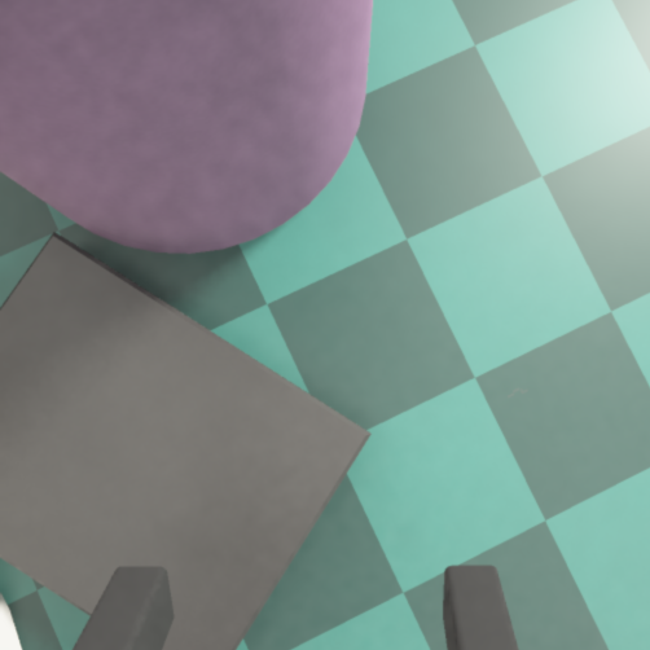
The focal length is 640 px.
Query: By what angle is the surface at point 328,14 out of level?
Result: approximately 90 degrees
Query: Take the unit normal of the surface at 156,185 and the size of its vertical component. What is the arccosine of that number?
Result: approximately 90 degrees
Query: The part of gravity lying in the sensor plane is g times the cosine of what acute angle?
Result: approximately 83 degrees
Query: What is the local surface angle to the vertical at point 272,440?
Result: approximately 90 degrees
